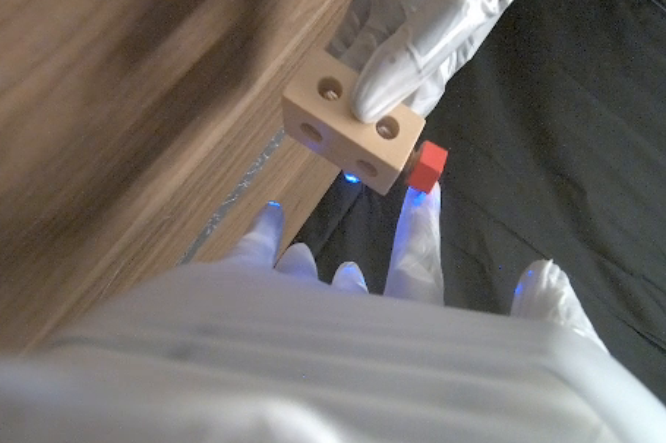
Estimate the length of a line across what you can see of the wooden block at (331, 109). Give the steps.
Actual span ~ 4.9 cm
Endpoints: (290, 82), (406, 160)
Span in pixels = sqrt((406 - 290)**2 + (160 - 82)**2) = 140 px
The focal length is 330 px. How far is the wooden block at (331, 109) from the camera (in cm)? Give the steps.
Distance = focal length * actual span / span in pixels = 330 * 4.9 / 140 = 11.6 cm
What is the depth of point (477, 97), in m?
0.70
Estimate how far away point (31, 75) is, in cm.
13.7
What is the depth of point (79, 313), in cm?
23.1
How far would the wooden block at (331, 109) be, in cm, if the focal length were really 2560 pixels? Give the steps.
Distance = focal length * actual span / span in pixels = 2560 * 4.9 / 140 = 89.6 cm
